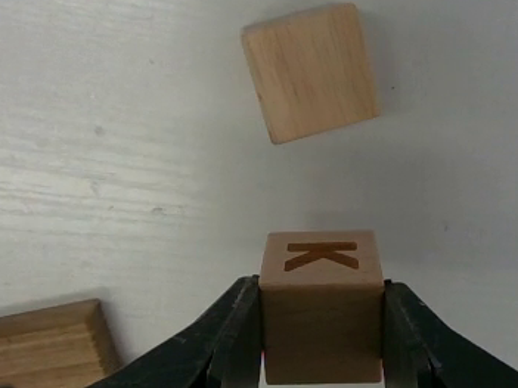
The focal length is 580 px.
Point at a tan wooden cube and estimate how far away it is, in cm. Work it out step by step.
Position in the image: (322, 328)
Edges: (320, 233), (323, 383)
Size in the image = sqrt((323 - 320)^2 + (383 - 233)^2) = 150 px
Actual size ≈ 3.9 cm
Depth = focal length * actual size / size in the image = 580 * 3.9 / 150 = 15.1 cm
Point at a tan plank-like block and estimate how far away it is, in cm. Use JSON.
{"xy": [9, 348], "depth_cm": 17.8}
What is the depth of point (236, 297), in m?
0.128
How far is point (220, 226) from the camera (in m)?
0.187
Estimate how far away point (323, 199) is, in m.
0.189
